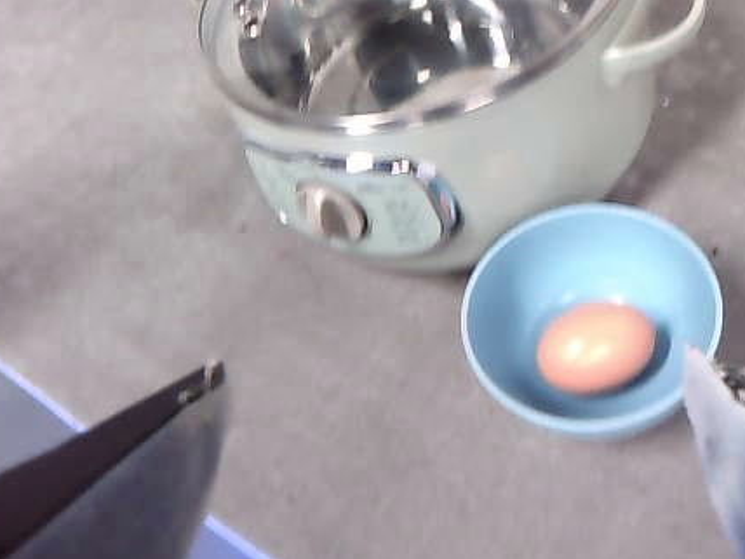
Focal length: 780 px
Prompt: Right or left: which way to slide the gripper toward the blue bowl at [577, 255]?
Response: Right

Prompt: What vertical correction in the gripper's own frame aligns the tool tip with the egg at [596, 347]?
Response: Down 113 millimetres

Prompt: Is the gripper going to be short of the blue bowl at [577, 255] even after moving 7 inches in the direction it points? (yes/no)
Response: Yes

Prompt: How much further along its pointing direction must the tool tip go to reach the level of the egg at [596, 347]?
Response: Around 211 millimetres

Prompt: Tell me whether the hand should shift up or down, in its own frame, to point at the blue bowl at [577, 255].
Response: Down

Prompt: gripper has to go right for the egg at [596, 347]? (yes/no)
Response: Yes

